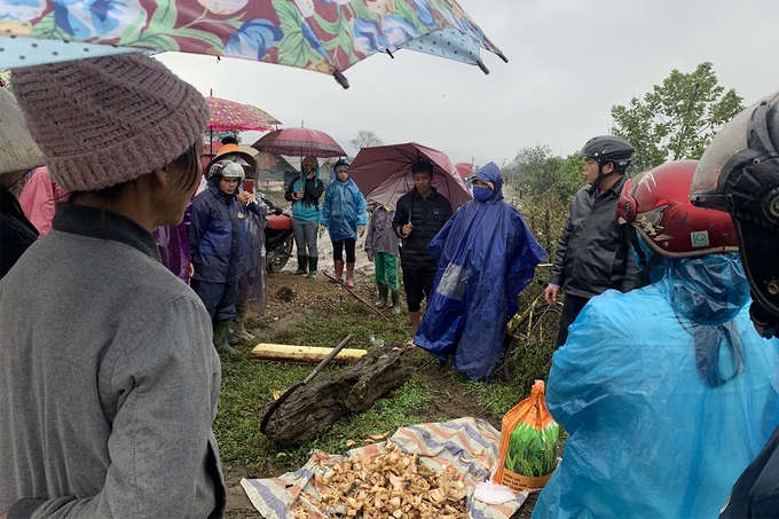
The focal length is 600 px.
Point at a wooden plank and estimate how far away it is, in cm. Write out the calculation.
Pixel: (301, 354)
Opposite edges: (251, 353), (367, 352)
Size in pixels = √((367 - 251)² + (353 - 352)²) = 116 px
Actual size ≈ 76.9 cm
Depth = focal length · actual size / size in pixels = 600 · 76.9 / 116 = 397.8 cm
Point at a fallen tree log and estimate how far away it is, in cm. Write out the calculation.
Pixel: (337, 395)
Opposite edges: (267, 437), (408, 350)
Size in pixels = √((408 - 267)² + (437 - 350)²) = 166 px
Actual size ≈ 86.7 cm
Depth = focal length · actual size / size in pixels = 600 · 86.7 / 166 = 313.4 cm
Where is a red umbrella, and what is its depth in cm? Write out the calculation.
Pixel: (398, 177)
Opposite edges: (349, 166), (464, 182)
Size in pixels = √((464 - 349)² + (182 - 166)²) = 116 px
Actual size ≈ 88.6 cm
Depth = focal length · actual size / size in pixels = 600 · 88.6 / 116 = 458.3 cm
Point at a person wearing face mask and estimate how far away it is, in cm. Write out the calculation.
Pixel: (478, 277)
Opposite edges: (457, 369), (496, 165)
Size in pixels = √((496 - 457)² + (369 - 165)²) = 208 px
Actual size ≈ 128.9 cm
Depth = focal length · actual size / size in pixels = 600 · 128.9 / 208 = 371.8 cm
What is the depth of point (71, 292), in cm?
123.4
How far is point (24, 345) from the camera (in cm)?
125.9
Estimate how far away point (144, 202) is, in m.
1.297
